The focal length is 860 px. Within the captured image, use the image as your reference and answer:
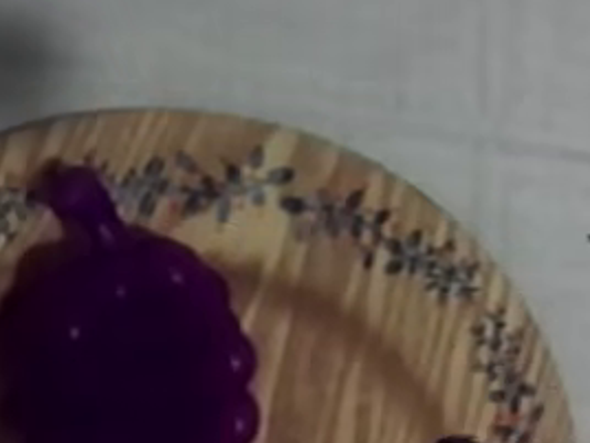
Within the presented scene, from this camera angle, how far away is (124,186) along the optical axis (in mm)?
275

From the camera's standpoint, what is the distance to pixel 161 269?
27.4cm

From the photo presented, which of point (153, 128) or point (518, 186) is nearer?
point (153, 128)

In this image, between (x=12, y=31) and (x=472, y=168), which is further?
(x=472, y=168)

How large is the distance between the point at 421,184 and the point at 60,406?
15.5 centimetres

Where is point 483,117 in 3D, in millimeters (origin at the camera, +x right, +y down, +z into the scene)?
(76, -40, 332)

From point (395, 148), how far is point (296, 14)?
0.06 metres

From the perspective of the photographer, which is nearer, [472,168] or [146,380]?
[146,380]

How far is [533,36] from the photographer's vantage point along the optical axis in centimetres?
34.4

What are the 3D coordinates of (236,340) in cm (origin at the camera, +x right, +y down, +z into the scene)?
(-1.9, 4.0, 28.4)

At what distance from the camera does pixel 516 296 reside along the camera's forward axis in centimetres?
31.2

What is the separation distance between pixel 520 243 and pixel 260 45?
12.8 centimetres

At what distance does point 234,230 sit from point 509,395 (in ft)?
0.40

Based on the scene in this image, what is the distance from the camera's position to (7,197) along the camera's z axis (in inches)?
10.42

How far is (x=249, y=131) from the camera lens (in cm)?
28.8

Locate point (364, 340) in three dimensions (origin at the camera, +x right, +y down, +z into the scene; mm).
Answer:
(25, 41, 298)

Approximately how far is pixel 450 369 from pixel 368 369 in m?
0.03

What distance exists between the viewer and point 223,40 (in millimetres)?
303

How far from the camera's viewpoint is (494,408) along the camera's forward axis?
30.7cm

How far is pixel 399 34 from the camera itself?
1.064 feet
